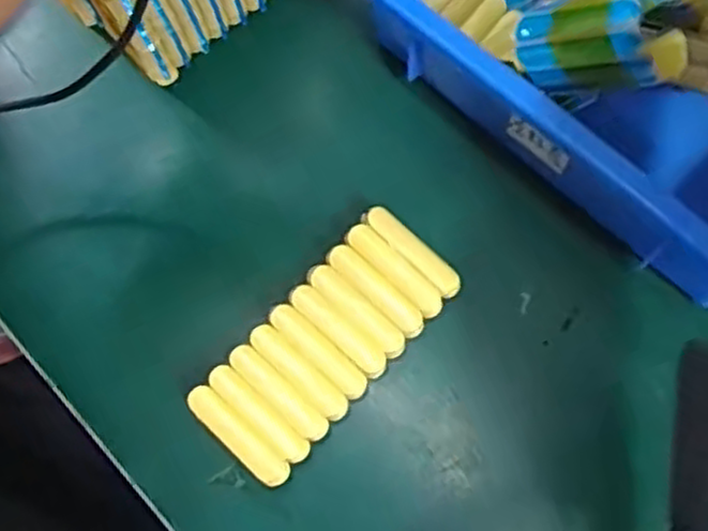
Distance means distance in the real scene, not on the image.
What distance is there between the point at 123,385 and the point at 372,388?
13.9 cm

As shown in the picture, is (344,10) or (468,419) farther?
(344,10)

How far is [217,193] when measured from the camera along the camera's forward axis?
19.32 inches

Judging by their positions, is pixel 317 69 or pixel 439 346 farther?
pixel 317 69

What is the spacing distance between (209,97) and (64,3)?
0.116 metres

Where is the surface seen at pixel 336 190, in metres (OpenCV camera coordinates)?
(-0.011, -0.046, 0.483)

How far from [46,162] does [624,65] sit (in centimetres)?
33.5

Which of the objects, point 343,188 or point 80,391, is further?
point 343,188

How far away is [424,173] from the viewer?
479 millimetres

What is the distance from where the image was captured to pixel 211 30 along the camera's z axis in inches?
19.44

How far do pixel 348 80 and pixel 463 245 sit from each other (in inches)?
5.17

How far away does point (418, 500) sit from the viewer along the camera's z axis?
43.2 centimetres

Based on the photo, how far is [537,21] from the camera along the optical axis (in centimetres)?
38.0

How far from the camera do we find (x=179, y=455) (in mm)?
435

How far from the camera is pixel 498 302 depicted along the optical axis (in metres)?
0.449

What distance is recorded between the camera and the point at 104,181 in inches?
19.16

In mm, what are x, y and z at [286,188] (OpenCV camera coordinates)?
(-42, -47, 489)

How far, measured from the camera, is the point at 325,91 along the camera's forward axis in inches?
19.76

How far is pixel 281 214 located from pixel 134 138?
0.346 ft

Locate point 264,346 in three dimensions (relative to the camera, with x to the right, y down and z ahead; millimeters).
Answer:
(-49, 44, 428)

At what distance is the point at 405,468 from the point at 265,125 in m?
0.228
